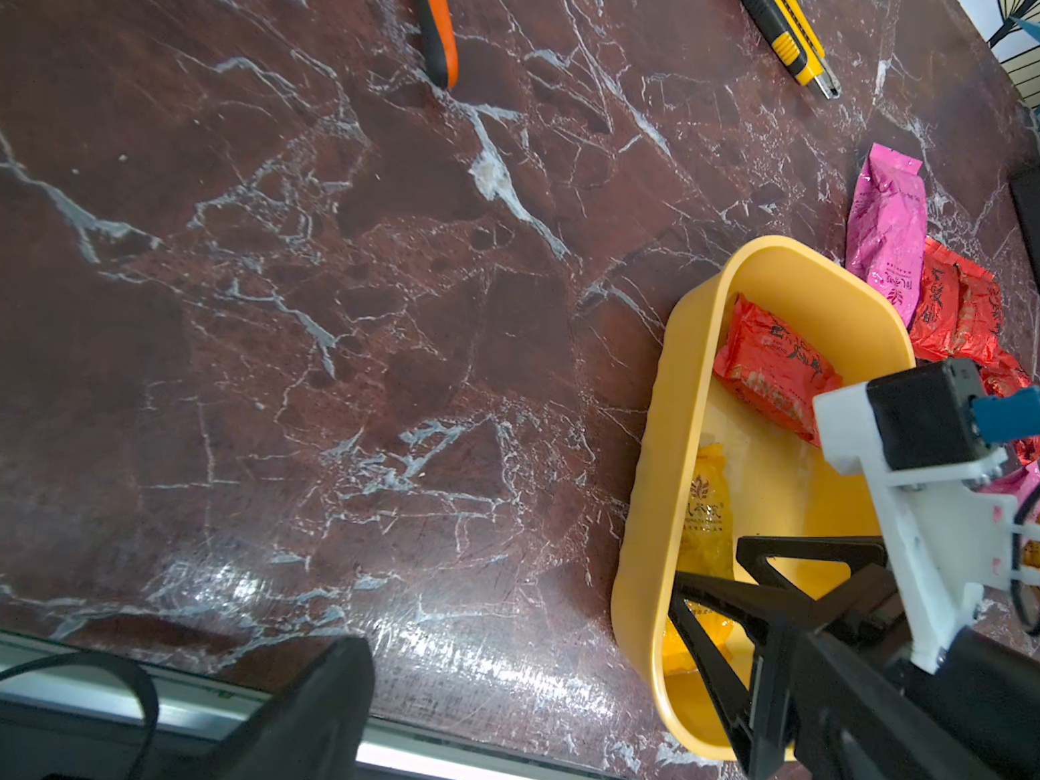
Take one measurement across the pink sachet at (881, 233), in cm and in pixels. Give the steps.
True size ~ 6.0 cm
Edges: (846, 230), (925, 238)
Size in the image = sqrt((925 - 846)**2 + (238 - 230)**2) = 79 px
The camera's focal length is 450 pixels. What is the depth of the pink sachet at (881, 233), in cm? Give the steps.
Depth = focal length * true size / size in the image = 450 * 6.0 / 79 = 34.2 cm
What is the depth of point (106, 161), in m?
0.178
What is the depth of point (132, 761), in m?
0.163
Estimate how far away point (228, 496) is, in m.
0.188
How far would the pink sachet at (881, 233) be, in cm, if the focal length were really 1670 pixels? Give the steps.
Depth = focal length * true size / size in the image = 1670 * 6.0 / 79 = 126.8 cm
